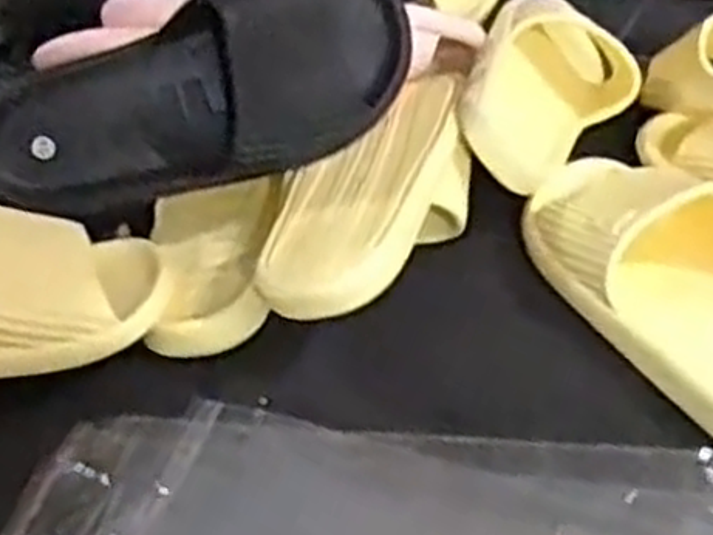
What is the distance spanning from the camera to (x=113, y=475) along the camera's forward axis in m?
0.550

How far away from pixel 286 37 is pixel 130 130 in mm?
111

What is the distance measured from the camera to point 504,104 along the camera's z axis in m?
0.721

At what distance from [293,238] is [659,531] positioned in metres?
0.246

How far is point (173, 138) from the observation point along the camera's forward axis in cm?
65.7

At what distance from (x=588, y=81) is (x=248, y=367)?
14.41 inches

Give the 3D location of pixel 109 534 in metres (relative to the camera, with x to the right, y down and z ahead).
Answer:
(-0.118, 0.126, 0.523)

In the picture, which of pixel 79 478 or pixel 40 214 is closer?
pixel 79 478

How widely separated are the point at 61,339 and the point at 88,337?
0.052 ft

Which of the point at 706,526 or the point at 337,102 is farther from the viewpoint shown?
the point at 337,102

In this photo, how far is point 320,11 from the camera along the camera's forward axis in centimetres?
67.4

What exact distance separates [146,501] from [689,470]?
254 mm

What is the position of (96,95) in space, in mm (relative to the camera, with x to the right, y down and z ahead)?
(-158, -105, 656)

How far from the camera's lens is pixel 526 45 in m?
0.813

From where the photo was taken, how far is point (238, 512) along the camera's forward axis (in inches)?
21.05

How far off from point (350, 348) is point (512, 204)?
0.500ft

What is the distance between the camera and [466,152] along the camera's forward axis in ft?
2.322

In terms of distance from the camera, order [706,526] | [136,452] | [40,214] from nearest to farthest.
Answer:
[706,526] < [136,452] < [40,214]

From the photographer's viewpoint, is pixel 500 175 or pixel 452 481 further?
pixel 500 175

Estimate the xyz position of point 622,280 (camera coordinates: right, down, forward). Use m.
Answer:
(0.148, 0.006, 0.635)

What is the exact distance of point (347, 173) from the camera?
68.8 centimetres

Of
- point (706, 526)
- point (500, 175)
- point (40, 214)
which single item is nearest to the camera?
point (706, 526)

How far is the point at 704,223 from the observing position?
65.0 cm
